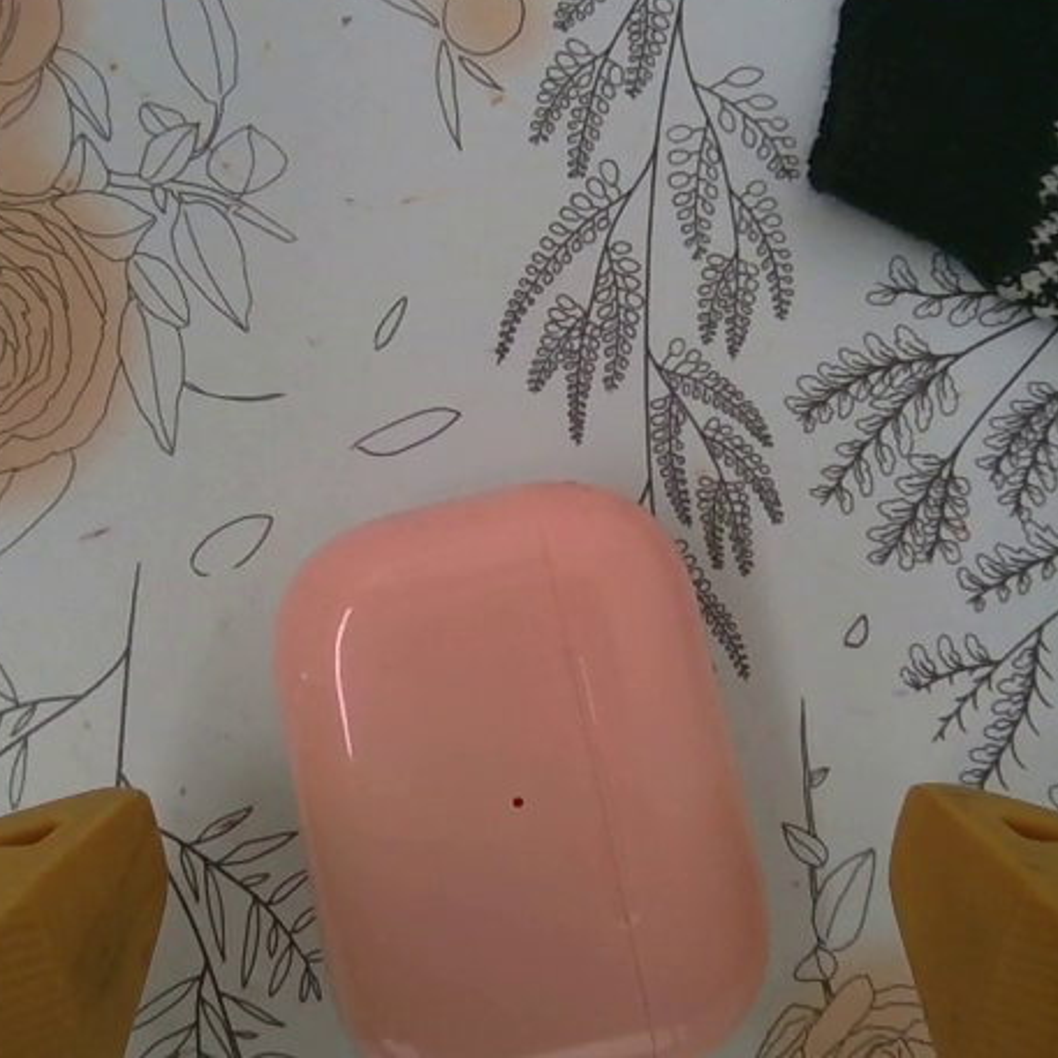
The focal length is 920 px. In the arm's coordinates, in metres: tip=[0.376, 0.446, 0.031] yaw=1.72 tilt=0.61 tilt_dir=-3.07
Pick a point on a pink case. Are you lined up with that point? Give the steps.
Pink case: pixel (522, 758)
Spot straight below the gripper: (529, 833)
Gap right in the image ≈ -0.001 m
Gap up in the image ≈ 0.009 m
Image right, in the arm's axes = (cos(yaw), sin(yaw)) = (cos(1.72), sin(1.72)) = (-0.149, 0.989)
Image up, in the arm's axes = (-sin(yaw), cos(yaw)) = (-0.989, -0.149)
Move = gap right × image right + gap up × image up = -0.001 × (-0.149, 0.989) + 0.009 × (-0.989, -0.149) = (-0.009, -0.002) m
Target = tip + move = (0.376, 0.446) + (-0.009, -0.002) = (0.367, 0.444) m
Distance to move = √((-0.009)² + (-0.002)²) = 0.009 m
Lined up (within 0.02 m)? 0.009 < 0.02, so yes
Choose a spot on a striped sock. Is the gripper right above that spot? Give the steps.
Striped sock: pixel (1042, 109)
Spot straight below the gripper: (529, 833)
Gap right in the image ≈ 0.065 m
Gap up in the image ≈ 0.084 m
Image right, in the arm's axes = (cos(yaw), sin(yaw)) = (cos(1.72), sin(1.72)) = (-0.149, 0.989)
Image up, in the arm's axes = (-sin(yaw), cos(yaw)) = (-0.989, -0.149)
Move = gap right × image right + gap up × image up = 0.065 × (-0.149, 0.989) + 0.084 × (-0.989, -0.149) = (-0.093, 0.052) m
Target = tip + move = (0.376, 0.446) + (-0.093, 0.052) = (0.283, 0.498) m
Distance to move = √((-0.093)² + 0.052²) = 0.107 m
Lined up (within 0.02 m)? 0.107 ≥ 0.02, so no
